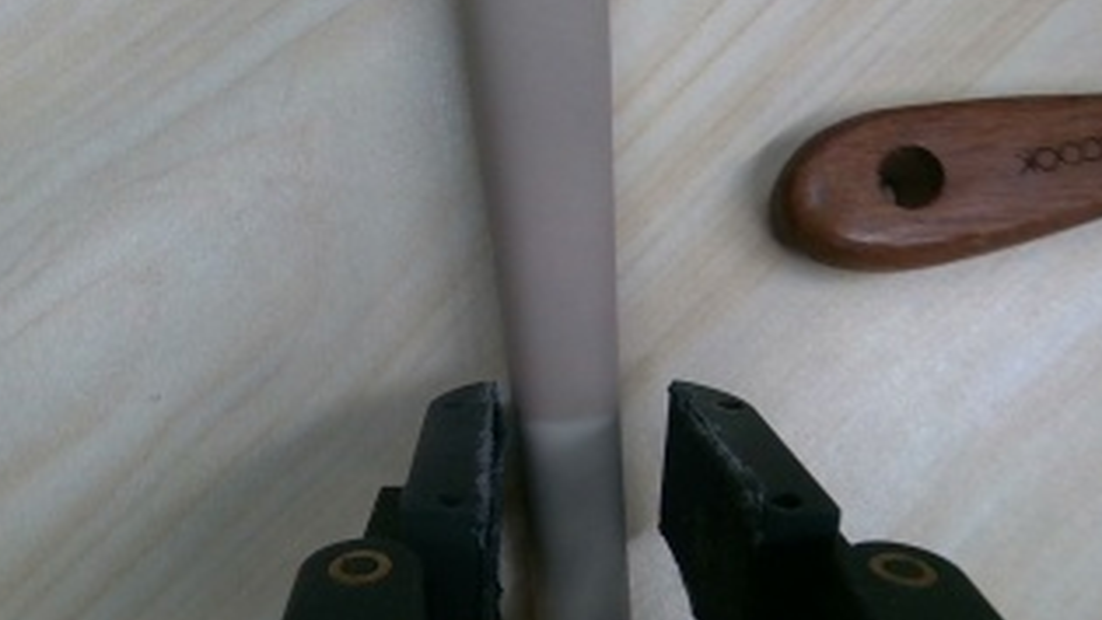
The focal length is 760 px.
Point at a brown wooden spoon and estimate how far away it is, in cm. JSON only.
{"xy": [928, 183], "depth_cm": 11.0}
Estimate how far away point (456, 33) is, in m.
0.116
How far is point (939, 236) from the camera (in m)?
0.109
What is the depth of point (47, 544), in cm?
11.2
